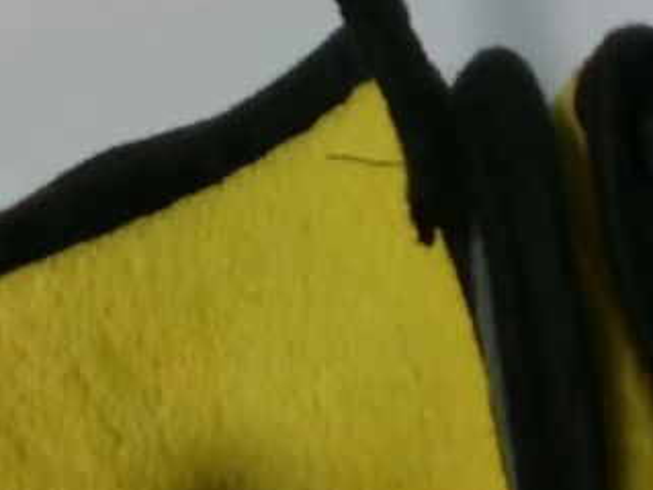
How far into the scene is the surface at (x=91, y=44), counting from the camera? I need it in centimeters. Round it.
Roughly 22 cm.
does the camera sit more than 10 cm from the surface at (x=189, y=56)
Yes
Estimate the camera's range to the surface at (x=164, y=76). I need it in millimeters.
Estimated at 220 mm.
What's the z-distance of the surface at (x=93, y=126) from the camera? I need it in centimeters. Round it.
Around 22 cm.
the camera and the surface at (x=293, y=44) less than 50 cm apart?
Yes
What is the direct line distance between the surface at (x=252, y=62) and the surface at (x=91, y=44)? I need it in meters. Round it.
Roughly 0.03 m.
